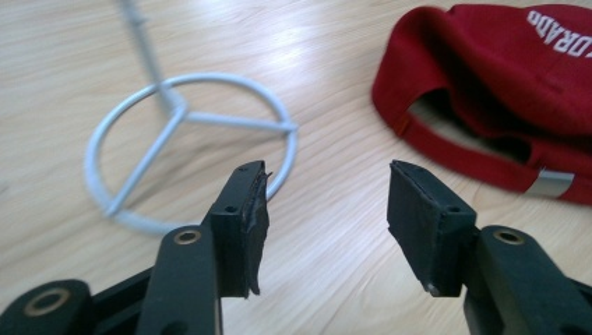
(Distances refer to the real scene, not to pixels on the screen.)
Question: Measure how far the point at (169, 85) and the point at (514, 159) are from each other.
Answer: 26.1 cm

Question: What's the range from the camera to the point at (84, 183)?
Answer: 18.7 cm

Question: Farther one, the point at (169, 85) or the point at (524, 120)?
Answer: the point at (169, 85)

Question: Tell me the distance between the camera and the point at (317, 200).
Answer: 18.9 cm

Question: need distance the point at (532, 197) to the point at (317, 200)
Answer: 14.2 cm

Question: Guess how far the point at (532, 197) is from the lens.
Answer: 19.7 cm

